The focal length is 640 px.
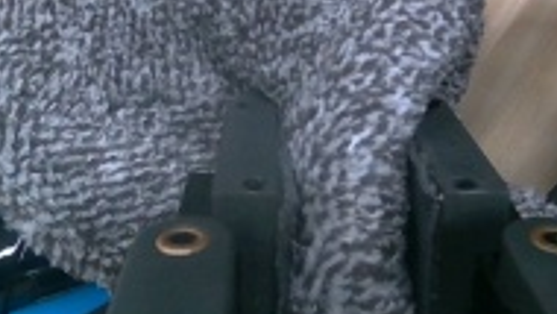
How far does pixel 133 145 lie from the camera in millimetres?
96

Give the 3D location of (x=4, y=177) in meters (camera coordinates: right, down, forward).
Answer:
(-0.041, 0.003, 0.095)

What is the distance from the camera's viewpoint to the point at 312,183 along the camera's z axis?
8.3cm

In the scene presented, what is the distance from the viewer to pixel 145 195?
94 mm

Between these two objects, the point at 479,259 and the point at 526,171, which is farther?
the point at 526,171

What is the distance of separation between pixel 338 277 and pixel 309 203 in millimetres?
10

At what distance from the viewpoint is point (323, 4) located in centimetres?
9.1

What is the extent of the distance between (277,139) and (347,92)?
0.011 m

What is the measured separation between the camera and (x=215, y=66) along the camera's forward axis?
100 mm

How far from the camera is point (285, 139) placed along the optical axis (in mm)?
88

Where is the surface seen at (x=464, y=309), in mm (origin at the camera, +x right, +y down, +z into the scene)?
(21, 17, 75)

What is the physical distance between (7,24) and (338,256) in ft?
0.202

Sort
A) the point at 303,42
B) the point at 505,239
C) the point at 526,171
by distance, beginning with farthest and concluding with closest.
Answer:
the point at 526,171 > the point at 303,42 > the point at 505,239

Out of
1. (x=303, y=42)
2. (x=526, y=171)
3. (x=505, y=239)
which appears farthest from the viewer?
(x=526, y=171)

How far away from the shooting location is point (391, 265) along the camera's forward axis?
0.260ft

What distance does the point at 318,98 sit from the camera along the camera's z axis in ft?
0.285

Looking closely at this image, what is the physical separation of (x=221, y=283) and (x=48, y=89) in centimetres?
4.9

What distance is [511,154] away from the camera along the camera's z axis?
173mm

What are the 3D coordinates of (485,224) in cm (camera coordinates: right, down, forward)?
(2.3, 0.7, 7.2)

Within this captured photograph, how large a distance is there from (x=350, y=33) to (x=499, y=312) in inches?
1.60

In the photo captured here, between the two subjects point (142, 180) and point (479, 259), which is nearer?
point (479, 259)

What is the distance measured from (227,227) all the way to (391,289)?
0.022 metres

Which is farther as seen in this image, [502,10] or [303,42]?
[502,10]
